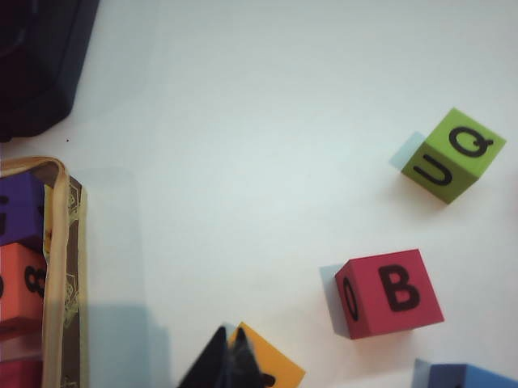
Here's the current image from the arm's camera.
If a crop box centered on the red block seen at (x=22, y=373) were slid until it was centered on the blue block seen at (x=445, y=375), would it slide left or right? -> right
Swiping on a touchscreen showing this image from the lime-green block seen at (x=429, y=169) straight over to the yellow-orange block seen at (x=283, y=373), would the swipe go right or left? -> left
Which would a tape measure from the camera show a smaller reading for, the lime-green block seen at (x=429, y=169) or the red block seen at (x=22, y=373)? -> the red block
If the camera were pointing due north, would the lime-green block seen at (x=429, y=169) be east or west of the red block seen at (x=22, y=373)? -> east
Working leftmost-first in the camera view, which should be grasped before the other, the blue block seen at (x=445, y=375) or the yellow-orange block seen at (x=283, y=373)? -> the yellow-orange block
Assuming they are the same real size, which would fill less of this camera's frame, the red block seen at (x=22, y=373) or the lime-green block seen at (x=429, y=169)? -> the lime-green block
